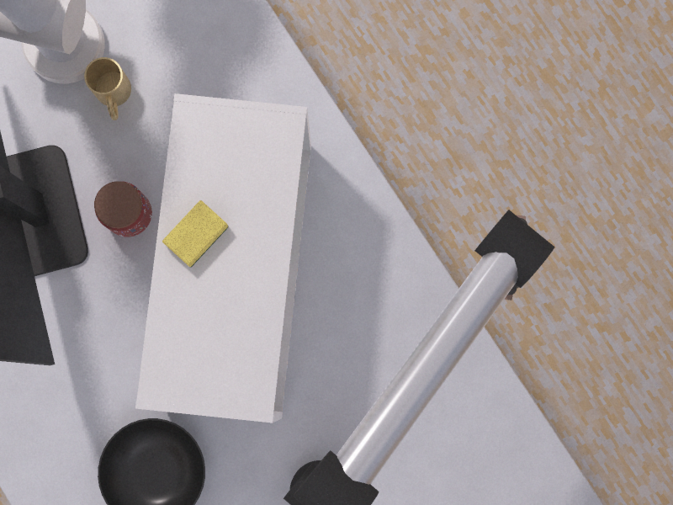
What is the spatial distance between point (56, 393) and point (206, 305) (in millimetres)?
419

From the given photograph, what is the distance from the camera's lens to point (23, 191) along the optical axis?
71.96 inches

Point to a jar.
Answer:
(123, 209)

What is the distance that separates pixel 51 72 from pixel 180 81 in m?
0.225

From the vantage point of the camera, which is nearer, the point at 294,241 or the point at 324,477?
the point at 324,477

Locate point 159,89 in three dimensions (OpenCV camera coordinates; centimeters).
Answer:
(-31.7, -29.1, 199.3)

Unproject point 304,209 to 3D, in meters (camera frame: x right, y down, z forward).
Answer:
(-0.057, -0.075, 1.961)

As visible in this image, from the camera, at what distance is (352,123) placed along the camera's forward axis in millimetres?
2762

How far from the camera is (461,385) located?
1927 millimetres

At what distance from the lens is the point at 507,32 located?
279.0cm

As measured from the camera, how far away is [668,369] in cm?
268.5

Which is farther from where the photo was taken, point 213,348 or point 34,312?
point 34,312

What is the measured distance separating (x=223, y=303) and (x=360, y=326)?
34.5 centimetres

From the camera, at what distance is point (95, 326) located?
76.42 inches

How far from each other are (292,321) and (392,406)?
0.507 m

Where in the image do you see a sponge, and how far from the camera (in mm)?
[195,233], 1658 mm

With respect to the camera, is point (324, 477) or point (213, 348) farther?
point (213, 348)

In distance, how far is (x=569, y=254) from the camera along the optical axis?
2.721 metres

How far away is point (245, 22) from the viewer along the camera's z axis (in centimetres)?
200.8
